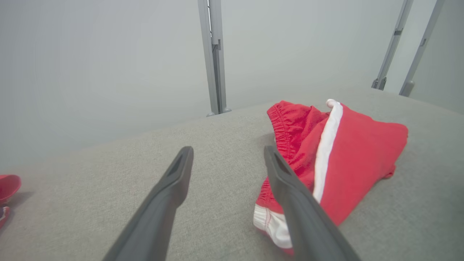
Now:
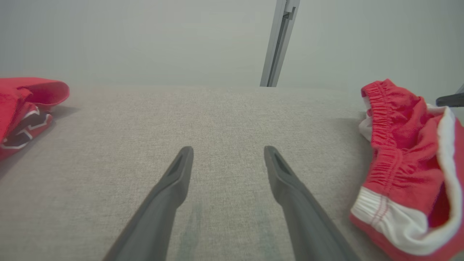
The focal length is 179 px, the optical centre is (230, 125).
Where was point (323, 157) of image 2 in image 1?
[246, 177]
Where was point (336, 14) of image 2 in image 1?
[258, 35]
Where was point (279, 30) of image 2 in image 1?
[214, 59]
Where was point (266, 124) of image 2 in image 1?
[202, 160]
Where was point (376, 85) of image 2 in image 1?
[274, 108]
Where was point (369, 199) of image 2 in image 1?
[259, 213]
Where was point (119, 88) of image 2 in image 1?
[68, 159]
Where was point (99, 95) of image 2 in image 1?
[49, 172]
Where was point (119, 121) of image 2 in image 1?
[70, 196]
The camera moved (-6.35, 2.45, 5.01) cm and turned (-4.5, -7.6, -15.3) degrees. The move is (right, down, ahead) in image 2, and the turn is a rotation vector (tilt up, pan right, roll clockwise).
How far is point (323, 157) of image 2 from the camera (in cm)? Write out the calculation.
In image 1: (246, 177)
Lens distortion: small
With the camera's turn undone = (246, 177) rotated by (4.5, 7.6, 15.3) degrees = (257, 168)
Parallax in x = 257 - 323 = -66 px
Pixels from centre = 257 - 230 = 27 px
Depth = (focal length * move right - pixels from centre * move ahead) / parallax = (179 * (-6.35) - 27 * 5.01) / (-66) = (-1136.65 - 135.27) / (-66) = -1271.92 / (-66) = 19.3 cm
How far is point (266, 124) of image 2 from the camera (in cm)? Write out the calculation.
In image 1: (202, 160)
Lens distortion: small
With the camera's turn undone = (202, 160) rotated by (4.5, 7.6, 15.3) degrees = (220, 140)
Parallax in x = 220 - 266 = -46 px
Pixels from centre = 220 - 230 = -10 px
Depth = (focal length * move right - pixels from centre * move ahead) / parallax = (179 * (-6.35) - (-10) * 5.01) / (-46) = (-1136.65 - (-50.1)) / (-46) = -1086.55 / (-46) = 23.6 cm
